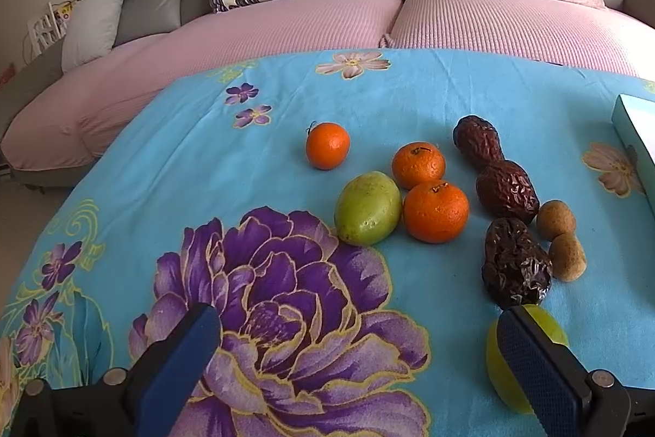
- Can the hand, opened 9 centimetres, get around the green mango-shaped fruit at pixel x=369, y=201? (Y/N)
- Y
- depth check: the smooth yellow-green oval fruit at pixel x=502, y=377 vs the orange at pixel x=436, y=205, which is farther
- the orange
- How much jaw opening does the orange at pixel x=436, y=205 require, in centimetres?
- 3.8 centimetres
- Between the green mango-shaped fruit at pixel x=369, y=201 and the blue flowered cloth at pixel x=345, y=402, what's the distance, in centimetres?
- 10.8 centimetres
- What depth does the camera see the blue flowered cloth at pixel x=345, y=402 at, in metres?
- 0.137 metres
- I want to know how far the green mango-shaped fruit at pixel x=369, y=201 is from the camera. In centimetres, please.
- 18.7 centimetres
